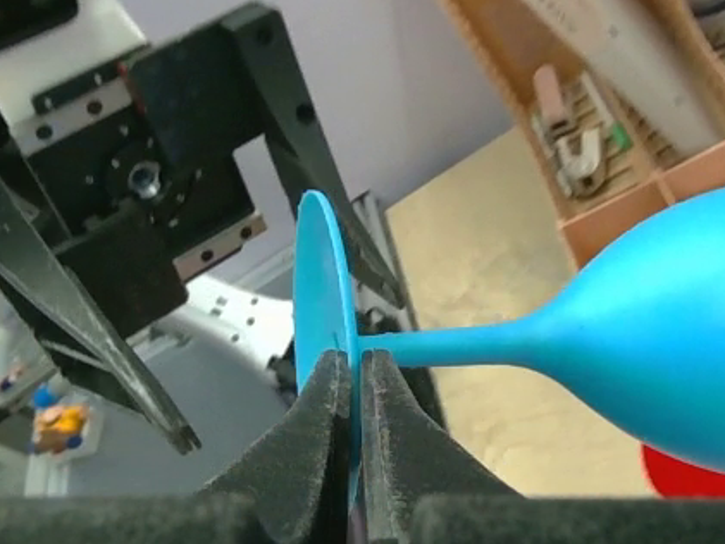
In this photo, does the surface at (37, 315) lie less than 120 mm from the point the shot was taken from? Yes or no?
No.
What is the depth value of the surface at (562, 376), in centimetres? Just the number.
17.7
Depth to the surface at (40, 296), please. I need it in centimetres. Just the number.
24.9
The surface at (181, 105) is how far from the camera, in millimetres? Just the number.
282
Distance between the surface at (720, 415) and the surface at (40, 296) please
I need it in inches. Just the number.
8.1
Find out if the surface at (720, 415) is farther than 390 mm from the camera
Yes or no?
No.
